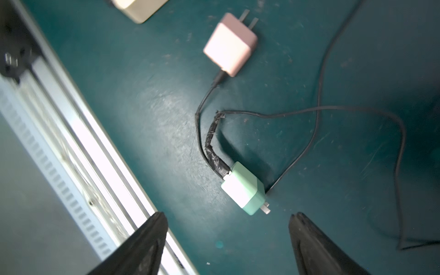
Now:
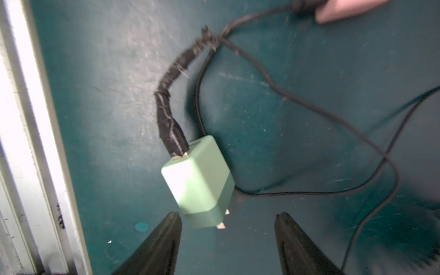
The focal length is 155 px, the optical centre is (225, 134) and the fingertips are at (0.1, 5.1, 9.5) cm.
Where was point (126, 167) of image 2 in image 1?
[193, 211]
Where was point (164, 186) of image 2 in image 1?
[216, 212]
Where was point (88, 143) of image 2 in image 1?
[170, 208]
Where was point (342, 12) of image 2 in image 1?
[240, 62]
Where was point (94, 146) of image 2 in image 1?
[173, 209]
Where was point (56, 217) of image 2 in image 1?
[177, 261]
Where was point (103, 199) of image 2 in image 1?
[191, 237]
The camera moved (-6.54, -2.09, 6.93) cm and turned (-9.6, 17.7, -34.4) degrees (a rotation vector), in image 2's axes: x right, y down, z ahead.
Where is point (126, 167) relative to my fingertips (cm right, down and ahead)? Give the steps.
Match in image 1: (193, 211)
Lens distortion: small, but non-square pixels can throw off triangulation
Depth ≈ 13.3 cm
Right of the camera = (x − centre x) × depth / focal length = (126 − 225) × 13.3 / 155 = -8.5 cm
Down from the camera = (y − centre y) × depth / focal length = (167 − 134) × 13.3 / 155 = 2.8 cm
Offset = (right, down, depth) − fingertips = (-8.5, 2.8, 13.3) − (0.1, 5.1, 9.5) = (-8.6, -2.3, 3.8) cm
Between the fingers? no
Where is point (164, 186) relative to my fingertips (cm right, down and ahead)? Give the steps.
Match in image 1: (216, 212)
Lens distortion: small, but non-square pixels can throw off triangulation
Depth ≈ 14.0 cm
Right of the camera ≈ -5.6 cm
Down from the camera ≈ 4.4 cm
Offset = (right, down, depth) − fingertips = (-5.6, 4.4, 14.0) − (0.1, 5.1, 9.5) = (-5.7, -0.7, 4.5) cm
Between the fingers? no
